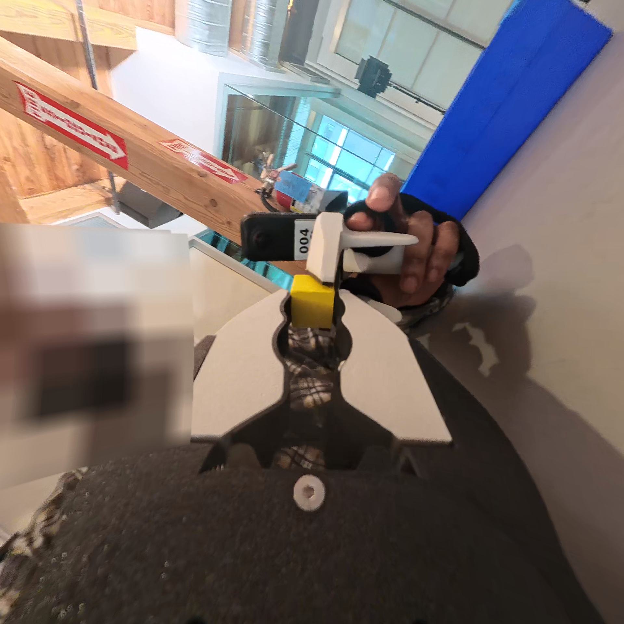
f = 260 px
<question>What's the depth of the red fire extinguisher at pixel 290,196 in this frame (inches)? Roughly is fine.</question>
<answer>About 31 in from the camera.</answer>
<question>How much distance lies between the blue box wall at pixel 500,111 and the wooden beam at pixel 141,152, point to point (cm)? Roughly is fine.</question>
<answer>The distance is about 100 cm.</answer>
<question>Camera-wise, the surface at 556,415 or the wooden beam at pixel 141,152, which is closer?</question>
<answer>The surface at 556,415, it seems.</answer>
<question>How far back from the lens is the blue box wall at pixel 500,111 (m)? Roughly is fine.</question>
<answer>The camera is 0.32 m from the blue box wall at pixel 500,111.</answer>
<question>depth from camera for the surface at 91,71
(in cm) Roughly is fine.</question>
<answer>Close to 175 cm.</answer>
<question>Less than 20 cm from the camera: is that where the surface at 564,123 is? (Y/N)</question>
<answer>N</answer>
